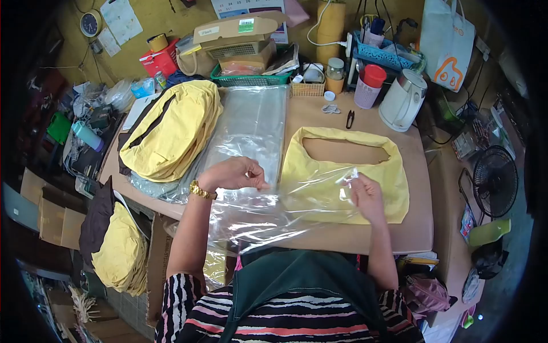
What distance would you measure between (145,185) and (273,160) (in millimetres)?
434

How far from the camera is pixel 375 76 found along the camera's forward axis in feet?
1.417

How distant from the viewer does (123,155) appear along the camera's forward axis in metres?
0.440

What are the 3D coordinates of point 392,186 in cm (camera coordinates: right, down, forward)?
(34.4, 3.4, 41.2)

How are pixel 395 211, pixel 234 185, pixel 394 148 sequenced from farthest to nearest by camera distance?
1. pixel 394 148
2. pixel 395 211
3. pixel 234 185

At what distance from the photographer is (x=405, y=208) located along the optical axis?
385mm

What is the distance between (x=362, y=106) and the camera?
569 mm

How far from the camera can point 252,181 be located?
0.337m

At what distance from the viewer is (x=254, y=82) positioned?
634mm

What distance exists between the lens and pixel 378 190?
296 millimetres

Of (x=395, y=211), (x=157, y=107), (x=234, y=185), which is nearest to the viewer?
(x=234, y=185)

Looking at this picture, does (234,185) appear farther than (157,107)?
No

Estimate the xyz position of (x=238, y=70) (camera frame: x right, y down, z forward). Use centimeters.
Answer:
(-13.0, -41.0, 59.5)

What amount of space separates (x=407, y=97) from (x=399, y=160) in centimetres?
21.0

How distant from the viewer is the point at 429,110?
1.835 feet

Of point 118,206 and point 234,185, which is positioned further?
point 118,206

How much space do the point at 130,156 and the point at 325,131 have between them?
634 millimetres

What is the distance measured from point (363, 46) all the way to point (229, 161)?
0.582 m

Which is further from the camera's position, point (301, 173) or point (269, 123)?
point (269, 123)

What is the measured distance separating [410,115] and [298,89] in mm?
404

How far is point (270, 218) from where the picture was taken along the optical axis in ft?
1.291

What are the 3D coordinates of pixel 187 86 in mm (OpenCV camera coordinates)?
(-319, -332, 547)

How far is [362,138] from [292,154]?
0.225m
